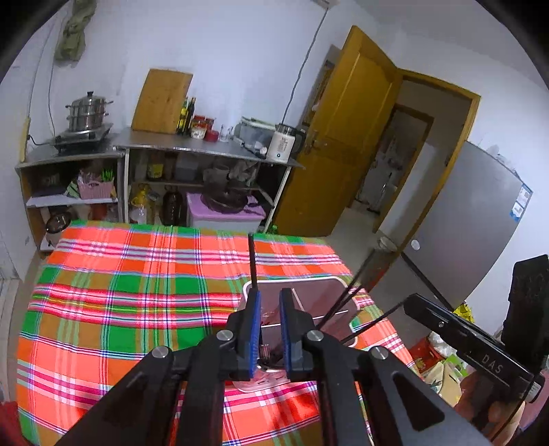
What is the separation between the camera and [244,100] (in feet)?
4.28

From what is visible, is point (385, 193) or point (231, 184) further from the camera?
point (385, 193)

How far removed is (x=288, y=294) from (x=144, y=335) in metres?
0.26

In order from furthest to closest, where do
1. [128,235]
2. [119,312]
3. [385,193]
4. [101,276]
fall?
[385,193] > [128,235] > [101,276] > [119,312]

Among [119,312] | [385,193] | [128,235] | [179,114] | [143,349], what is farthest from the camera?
[385,193]

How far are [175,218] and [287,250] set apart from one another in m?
1.29

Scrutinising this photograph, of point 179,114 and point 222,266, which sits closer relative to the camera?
point 222,266

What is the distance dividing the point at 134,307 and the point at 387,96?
2190 mm

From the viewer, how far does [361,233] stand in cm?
274.3

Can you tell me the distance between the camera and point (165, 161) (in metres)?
1.23

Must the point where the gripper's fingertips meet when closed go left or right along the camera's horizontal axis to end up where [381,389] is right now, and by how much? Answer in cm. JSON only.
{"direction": "right", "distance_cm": 3.5}

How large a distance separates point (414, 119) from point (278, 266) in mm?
3422

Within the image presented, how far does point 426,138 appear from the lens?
2057 millimetres

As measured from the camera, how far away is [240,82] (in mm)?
1195

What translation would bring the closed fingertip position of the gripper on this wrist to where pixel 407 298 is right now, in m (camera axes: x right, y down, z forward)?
(0.117, 0.016, 0.019)

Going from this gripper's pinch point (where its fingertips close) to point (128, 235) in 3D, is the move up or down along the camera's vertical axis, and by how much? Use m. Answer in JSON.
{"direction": "up", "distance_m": 0.045}

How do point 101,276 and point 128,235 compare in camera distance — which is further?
point 128,235

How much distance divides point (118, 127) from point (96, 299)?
1.37 metres

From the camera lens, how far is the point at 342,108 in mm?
1301

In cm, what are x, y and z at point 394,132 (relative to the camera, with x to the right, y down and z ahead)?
(211.8, -185.9, 286.3)

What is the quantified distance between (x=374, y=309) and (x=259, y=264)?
0.30 metres

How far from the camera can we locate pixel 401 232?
260.3cm

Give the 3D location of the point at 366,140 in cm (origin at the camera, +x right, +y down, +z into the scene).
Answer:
(85.4, -90.3, 162.2)

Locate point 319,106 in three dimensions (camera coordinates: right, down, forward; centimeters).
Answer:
(33.2, -93.1, 123.1)

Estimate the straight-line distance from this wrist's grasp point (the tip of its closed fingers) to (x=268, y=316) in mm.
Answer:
162

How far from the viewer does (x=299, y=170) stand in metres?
1.51

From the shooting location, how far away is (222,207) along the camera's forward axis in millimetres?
1336
